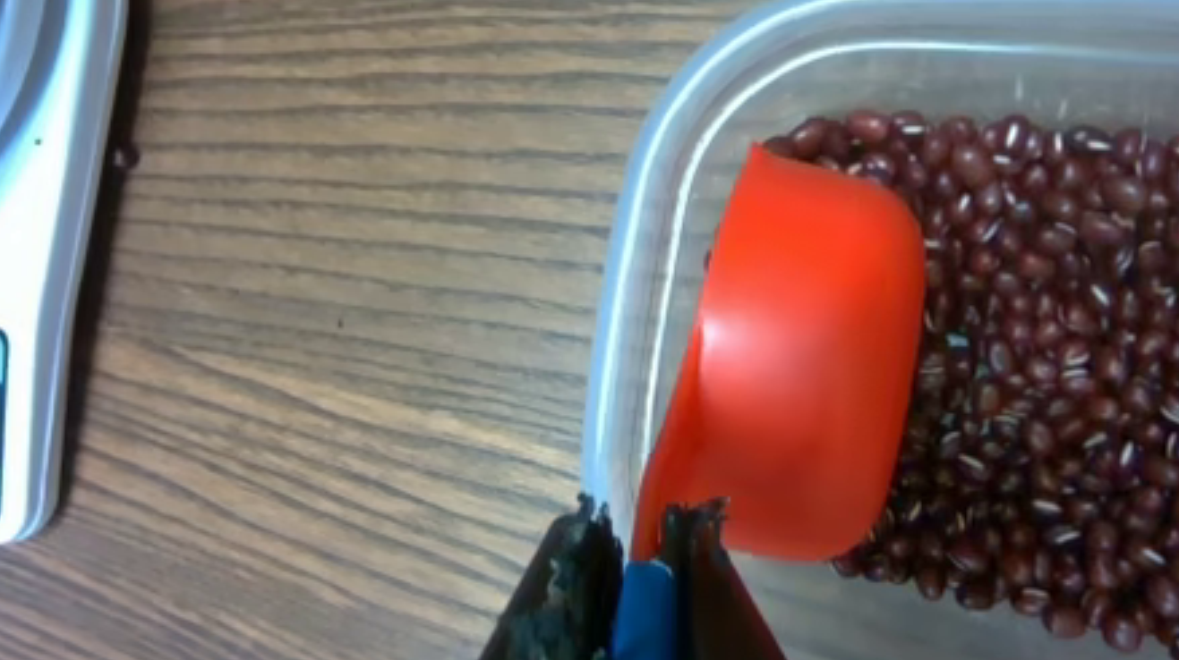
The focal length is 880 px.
In the real world, the longest dimension of the orange scoop at (782, 427) is about 5.5 cm.
